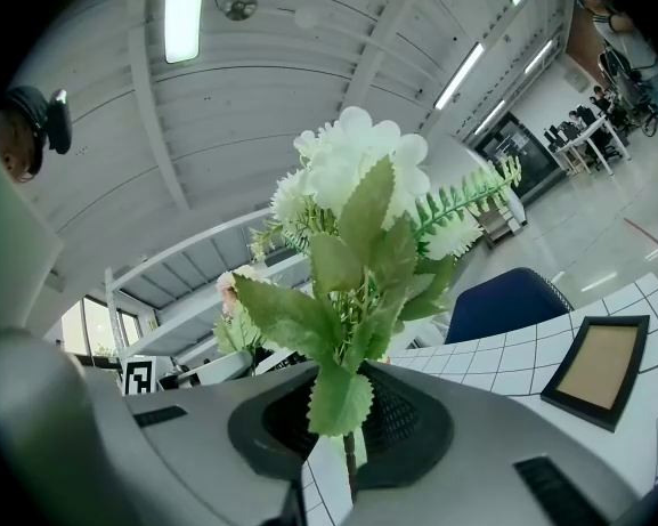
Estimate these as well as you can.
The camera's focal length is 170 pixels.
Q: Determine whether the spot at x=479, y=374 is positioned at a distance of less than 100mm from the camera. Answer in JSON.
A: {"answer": false}
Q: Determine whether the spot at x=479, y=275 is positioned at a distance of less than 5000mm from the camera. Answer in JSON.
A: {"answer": true}
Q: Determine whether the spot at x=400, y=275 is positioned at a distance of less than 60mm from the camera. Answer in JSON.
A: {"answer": false}
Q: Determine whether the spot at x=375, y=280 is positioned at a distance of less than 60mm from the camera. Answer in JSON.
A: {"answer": false}
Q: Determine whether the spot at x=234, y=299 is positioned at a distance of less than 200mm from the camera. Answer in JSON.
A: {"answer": false}
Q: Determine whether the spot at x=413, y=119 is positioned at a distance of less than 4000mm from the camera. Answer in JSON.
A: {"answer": true}
